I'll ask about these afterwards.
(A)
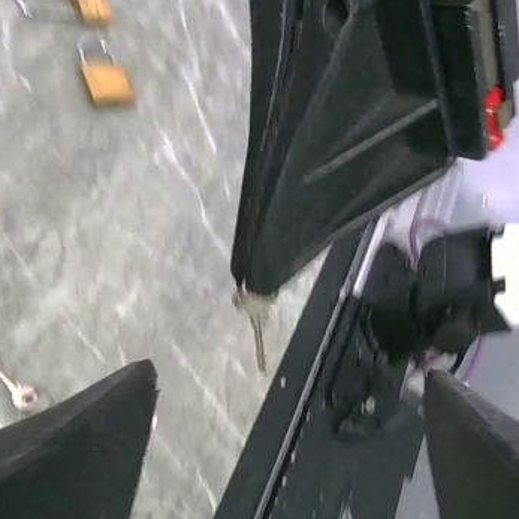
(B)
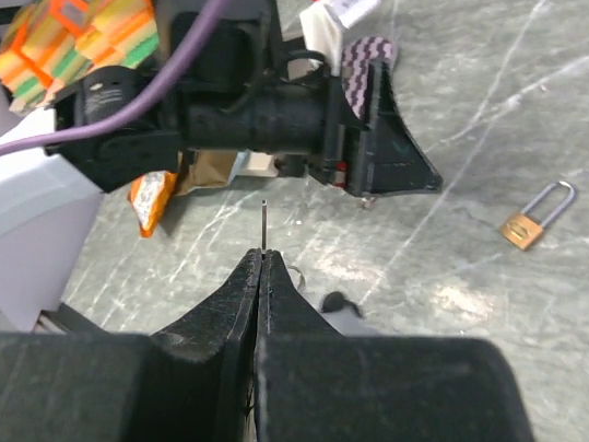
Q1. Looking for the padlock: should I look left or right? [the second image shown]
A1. right

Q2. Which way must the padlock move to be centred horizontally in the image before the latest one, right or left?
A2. right

